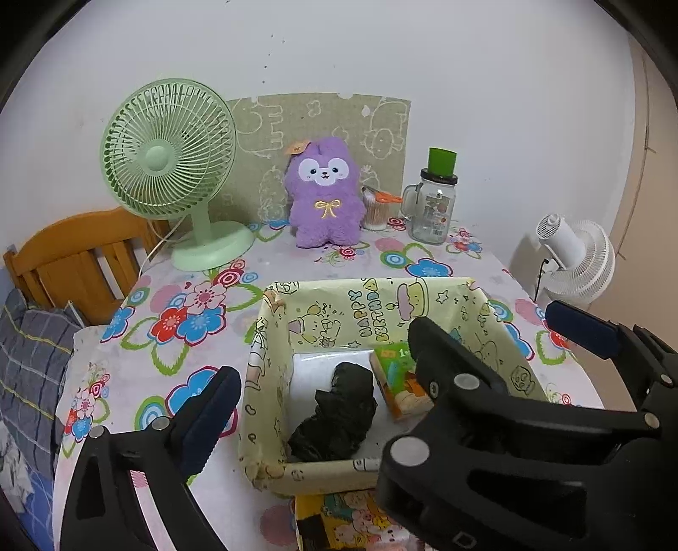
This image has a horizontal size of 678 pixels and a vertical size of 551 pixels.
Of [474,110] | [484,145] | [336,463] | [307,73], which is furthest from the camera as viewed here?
[484,145]

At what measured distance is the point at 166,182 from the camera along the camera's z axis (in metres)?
0.268

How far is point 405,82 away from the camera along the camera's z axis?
395mm

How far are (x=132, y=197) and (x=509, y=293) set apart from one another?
609mm

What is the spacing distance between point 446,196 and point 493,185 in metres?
0.271

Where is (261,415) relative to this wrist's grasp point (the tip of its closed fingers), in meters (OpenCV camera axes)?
(-0.046, 0.035, 0.005)

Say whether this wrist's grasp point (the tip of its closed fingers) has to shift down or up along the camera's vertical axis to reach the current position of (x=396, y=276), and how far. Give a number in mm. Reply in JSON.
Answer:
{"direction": "up", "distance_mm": 66}

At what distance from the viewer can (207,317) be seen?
0.318 meters

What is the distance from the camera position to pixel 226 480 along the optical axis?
0.165m

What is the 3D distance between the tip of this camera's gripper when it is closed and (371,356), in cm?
13.0

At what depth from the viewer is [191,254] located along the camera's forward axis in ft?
1.334

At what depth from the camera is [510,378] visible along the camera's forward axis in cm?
16.2

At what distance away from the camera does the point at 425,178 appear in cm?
42.2

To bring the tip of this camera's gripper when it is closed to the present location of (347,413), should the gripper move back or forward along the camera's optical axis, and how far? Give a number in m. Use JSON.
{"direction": "forward", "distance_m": 0.053}

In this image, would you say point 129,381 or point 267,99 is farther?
point 267,99

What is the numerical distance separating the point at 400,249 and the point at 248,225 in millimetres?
330

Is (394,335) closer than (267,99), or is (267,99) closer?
(394,335)

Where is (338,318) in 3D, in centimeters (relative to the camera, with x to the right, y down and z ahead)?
(-0.3, 2.1, 23.6)

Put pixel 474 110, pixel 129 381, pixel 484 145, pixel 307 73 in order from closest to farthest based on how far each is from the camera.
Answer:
pixel 129 381
pixel 307 73
pixel 474 110
pixel 484 145

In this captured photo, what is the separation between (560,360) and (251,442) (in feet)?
1.256

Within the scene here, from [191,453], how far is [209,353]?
0.775 ft

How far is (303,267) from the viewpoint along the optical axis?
1.350 ft

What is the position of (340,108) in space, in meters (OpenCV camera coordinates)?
(-0.001, -0.377, 0.426)

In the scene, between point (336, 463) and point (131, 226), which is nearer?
point (336, 463)

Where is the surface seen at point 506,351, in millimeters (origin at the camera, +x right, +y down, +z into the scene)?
(129, 43, 172)

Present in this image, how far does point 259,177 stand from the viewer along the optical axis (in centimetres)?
49.4

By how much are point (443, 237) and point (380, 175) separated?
0.198 m
